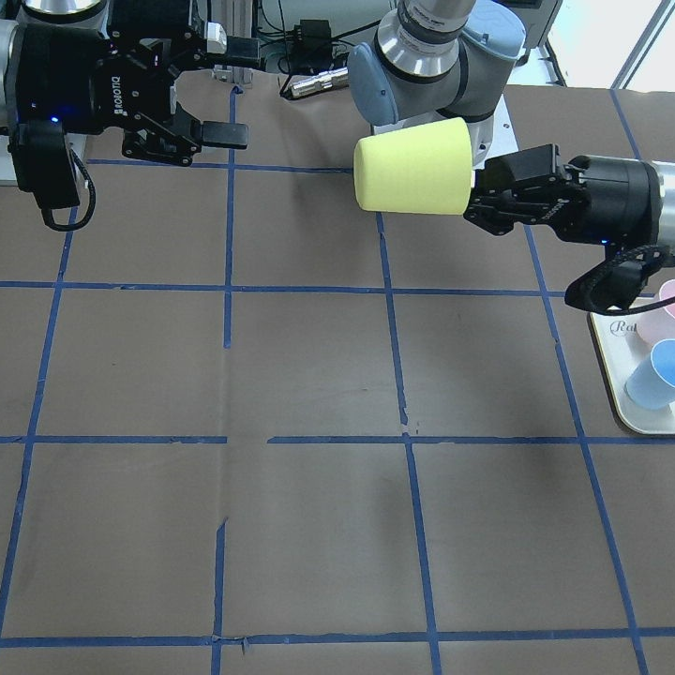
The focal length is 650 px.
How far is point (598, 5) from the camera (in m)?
2.660
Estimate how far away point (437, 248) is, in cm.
102.9
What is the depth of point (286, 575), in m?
0.773
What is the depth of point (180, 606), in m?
0.746
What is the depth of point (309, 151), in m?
1.106
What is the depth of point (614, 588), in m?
0.781
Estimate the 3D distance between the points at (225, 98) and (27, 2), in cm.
37.7
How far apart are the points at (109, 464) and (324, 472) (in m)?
0.275
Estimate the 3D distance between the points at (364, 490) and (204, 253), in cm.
42.6
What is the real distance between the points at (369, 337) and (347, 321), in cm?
4.0
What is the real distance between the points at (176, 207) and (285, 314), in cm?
26.1
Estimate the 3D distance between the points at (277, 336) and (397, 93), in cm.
37.6
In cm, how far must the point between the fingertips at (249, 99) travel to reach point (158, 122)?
7.4
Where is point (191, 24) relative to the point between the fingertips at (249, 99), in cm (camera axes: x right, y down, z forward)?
-3.6, -2.3, -7.3
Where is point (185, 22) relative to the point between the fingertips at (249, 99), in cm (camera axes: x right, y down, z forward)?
-4.0, -2.4, -7.6
